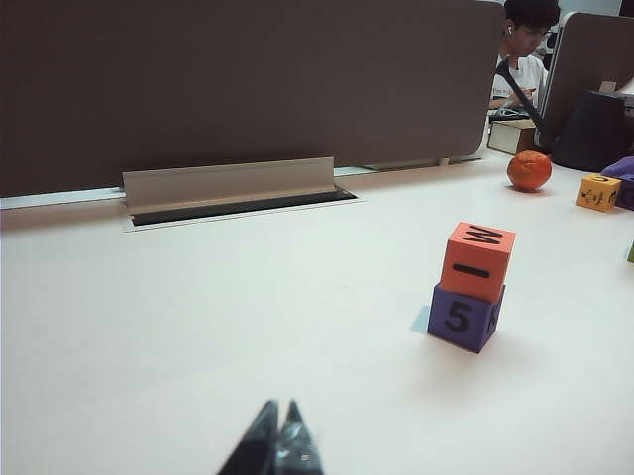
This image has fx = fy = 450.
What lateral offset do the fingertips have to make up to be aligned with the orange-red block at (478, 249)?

13.6 centimetres right

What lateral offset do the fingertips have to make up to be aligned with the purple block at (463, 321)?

13.1 centimetres right

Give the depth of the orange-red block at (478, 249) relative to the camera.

about 37.8 centimetres

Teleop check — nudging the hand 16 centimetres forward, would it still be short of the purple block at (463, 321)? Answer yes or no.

yes

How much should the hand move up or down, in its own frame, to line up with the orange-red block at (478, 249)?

11.2 centimetres down

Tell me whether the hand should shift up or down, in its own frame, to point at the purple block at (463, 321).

down

